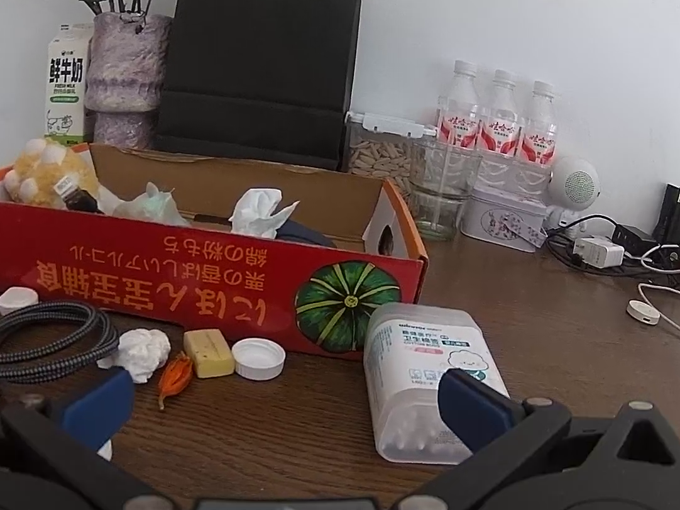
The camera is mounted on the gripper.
**Question:** Imagine sliding the cardboard box at (302, 295) to where the white tissue at (141, 352) is: how far left/right, up/down and forward/back does it go, by the camera's axes?
A: right: 3 inches, up: 1 inch and back: 1 inch B: left: 3 inches, down: 1 inch and back: 1 inch C: right: 3 inches, down: 1 inch and back: 1 inch D: left: 3 inches, up: 1 inch and back: 1 inch
**Answer:** B

**Question:** Left or right: which way does the white tissue travel to reach the white cap at (260, 358) in this shot?
A: left B: right
**Answer:** B

**Question:** width of the white cap at (260, 358) less than 2 inches?
A: No B: Yes
**Answer:** B

